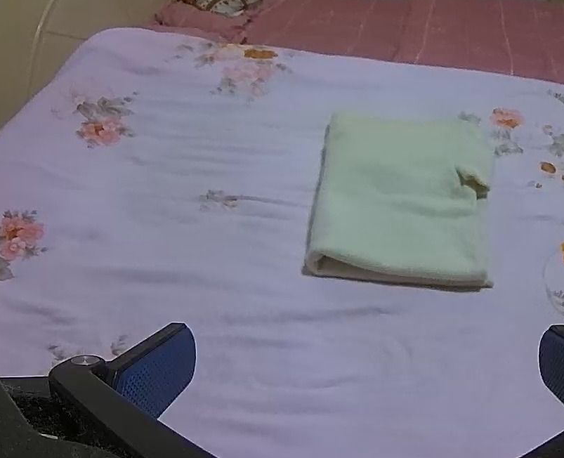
Operator: Figure out the depth difference between the lilac floral sheet near 159,209 and the closer spot at pixel 159,290
A: 5.7 centimeters
B: 9.8 centimeters
C: 3.4 centimeters
Robot: B
Operator: Depth estimate for the spot at pixel 511,103, please.
A: 74.9 centimeters
B: 26.6 centimeters
C: 44.7 centimeters
Robot: A
Operator: How far away from the viewer does the pale green garment near 404,202 sit?
A: 121.4 centimeters
B: 25.2 centimeters
C: 11.5 centimeters
D: 55.3 centimeters
Robot: D
